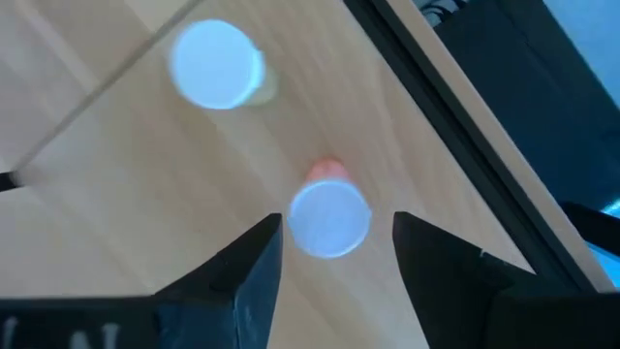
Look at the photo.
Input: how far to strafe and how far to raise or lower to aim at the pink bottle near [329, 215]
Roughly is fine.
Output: left by 4 mm and up by 8 mm
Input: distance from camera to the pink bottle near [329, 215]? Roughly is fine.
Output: 101 mm
